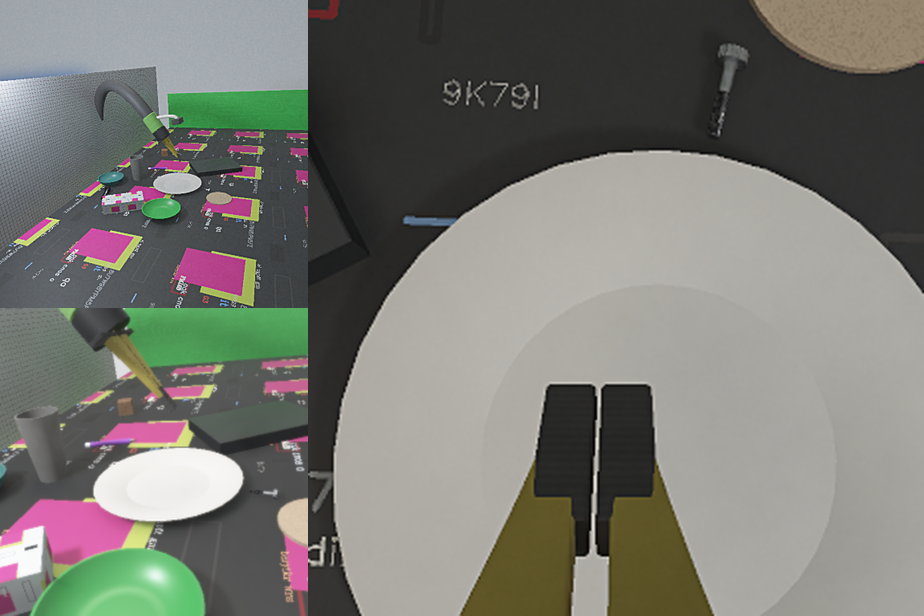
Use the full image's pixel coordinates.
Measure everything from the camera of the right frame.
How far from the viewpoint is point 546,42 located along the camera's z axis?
0.297 metres

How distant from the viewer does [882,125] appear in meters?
0.296

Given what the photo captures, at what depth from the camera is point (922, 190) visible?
292 mm

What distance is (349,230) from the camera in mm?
261

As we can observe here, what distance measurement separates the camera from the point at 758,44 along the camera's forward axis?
0.982 feet

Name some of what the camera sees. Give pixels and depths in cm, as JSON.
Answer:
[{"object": "bolt", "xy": [728, 66], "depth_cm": 28.9}, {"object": "plate", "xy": [753, 432], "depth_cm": 27.2}]

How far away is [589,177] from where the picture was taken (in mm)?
273

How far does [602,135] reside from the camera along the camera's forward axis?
291 millimetres
